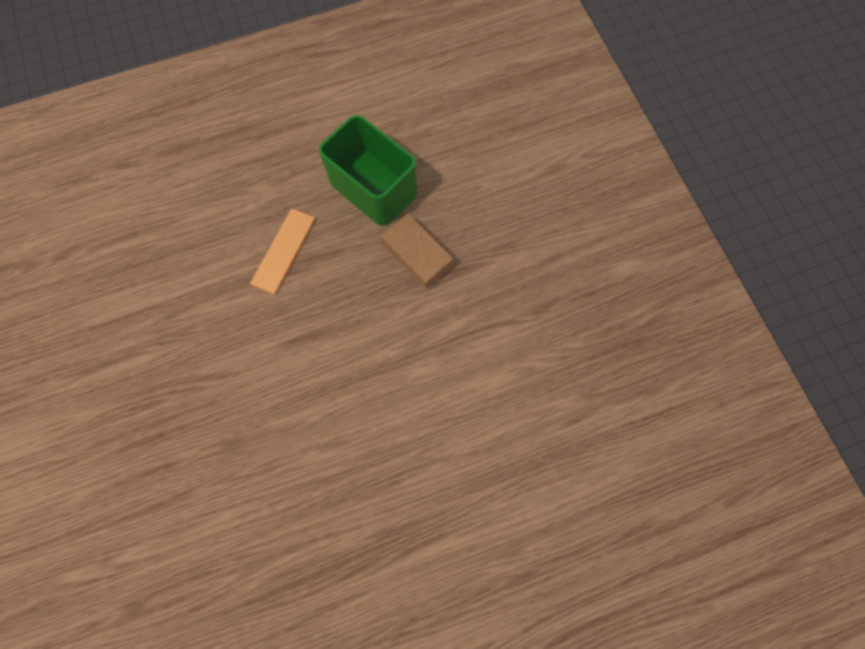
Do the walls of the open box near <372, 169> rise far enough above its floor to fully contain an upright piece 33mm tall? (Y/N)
Y
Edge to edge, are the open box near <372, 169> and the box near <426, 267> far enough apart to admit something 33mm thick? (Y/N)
N
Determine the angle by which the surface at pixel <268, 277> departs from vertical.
around 90°
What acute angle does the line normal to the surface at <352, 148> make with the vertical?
around 89°
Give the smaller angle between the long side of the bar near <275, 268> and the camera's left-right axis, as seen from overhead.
around 67°
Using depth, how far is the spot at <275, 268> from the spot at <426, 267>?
around 200mm
